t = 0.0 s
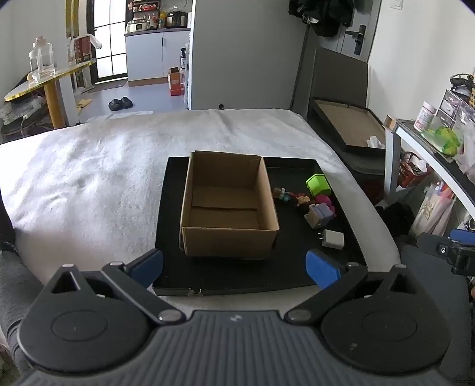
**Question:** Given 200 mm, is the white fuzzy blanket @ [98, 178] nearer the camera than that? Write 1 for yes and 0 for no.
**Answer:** 0

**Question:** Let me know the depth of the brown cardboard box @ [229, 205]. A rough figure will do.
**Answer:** I'd estimate 485 mm.

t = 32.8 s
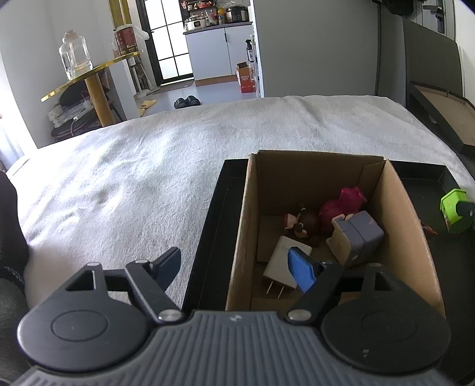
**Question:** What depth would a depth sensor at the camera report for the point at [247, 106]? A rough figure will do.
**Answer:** Maybe 620 mm.

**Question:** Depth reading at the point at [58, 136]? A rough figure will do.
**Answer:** Somewhere near 1147 mm.

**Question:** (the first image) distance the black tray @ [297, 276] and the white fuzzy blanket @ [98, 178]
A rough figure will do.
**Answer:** Close to 548 mm.

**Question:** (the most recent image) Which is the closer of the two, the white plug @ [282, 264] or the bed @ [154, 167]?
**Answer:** The white plug is nearer the lens.

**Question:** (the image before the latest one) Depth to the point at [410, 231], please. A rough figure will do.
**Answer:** Looks like 686 mm.

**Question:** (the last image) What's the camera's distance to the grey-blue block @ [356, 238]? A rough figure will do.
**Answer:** Close to 189 mm.

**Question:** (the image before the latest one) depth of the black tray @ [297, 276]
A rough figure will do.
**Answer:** The camera is 389 mm from the black tray @ [297, 276].

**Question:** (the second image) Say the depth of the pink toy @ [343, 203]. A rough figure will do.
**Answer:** Somewhere near 217 mm.

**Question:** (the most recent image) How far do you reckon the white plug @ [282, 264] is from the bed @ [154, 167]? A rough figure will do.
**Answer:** Somewhere around 350 mm.

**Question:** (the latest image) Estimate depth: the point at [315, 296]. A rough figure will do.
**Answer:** Roughly 68 mm.

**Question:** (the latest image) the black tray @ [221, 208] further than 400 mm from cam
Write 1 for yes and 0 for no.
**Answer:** 0

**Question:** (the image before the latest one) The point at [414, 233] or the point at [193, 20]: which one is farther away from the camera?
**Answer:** The point at [193, 20], I'd say.

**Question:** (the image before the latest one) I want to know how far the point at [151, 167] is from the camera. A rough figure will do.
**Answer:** 574 mm or so.

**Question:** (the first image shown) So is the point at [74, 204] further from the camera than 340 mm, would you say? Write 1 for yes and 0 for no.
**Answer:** 1

